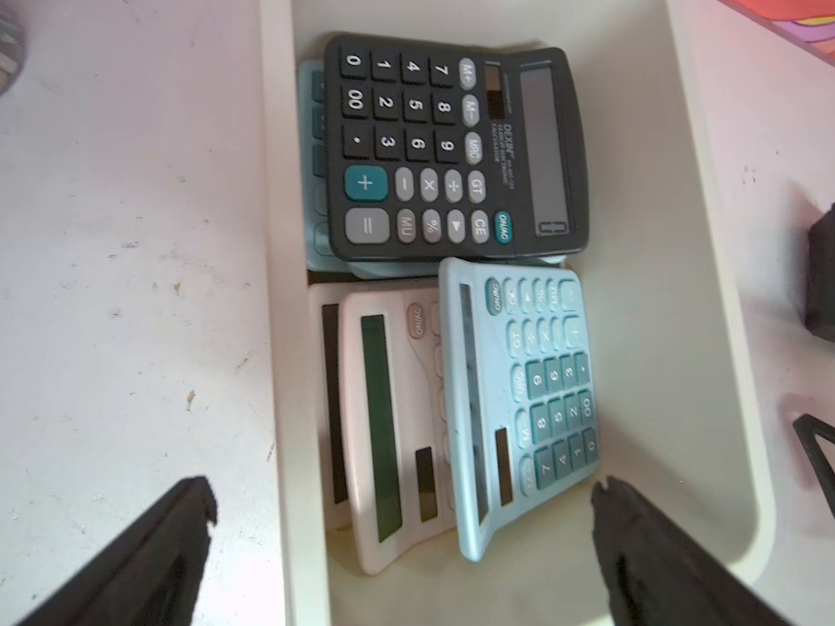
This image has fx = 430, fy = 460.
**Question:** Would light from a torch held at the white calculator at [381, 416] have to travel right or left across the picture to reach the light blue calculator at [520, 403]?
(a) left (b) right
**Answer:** (b) right

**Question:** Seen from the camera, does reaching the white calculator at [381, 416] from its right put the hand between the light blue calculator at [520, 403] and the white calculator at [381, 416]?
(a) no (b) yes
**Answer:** (b) yes

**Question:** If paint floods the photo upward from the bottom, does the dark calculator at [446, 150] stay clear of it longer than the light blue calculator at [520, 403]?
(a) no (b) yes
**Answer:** (b) yes

